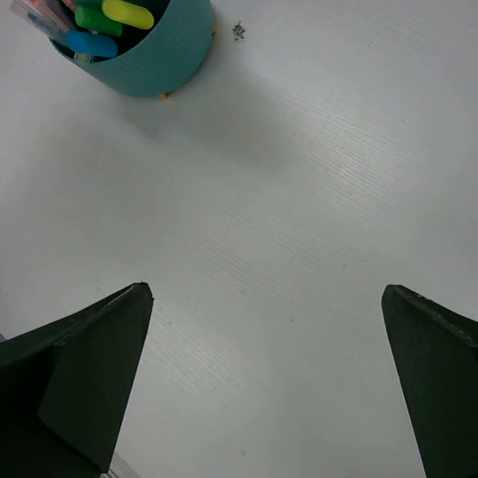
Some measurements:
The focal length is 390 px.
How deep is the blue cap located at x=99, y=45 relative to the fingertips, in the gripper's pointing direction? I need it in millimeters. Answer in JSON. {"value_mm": 249}
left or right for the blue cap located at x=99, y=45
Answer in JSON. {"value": "left"}
